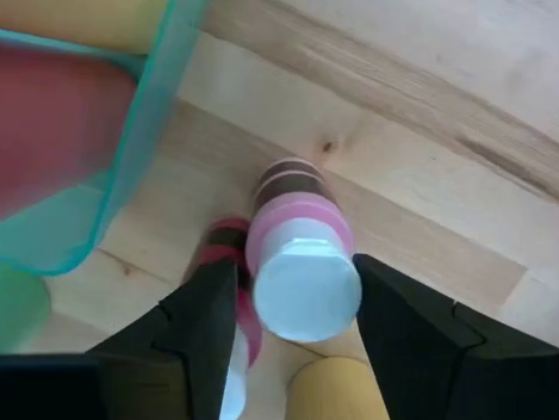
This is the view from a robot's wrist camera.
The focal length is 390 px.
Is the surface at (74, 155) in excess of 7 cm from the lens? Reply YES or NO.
YES
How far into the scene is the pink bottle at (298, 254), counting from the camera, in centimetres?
9.1 cm from the camera.
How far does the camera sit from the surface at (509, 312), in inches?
I'd estimate 8.3 in.
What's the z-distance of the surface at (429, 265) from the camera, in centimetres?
The camera is 20.2 cm from the surface at (429, 265).
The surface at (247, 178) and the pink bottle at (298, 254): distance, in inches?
My estimate is 4.0 in.
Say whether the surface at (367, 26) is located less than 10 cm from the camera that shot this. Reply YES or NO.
NO
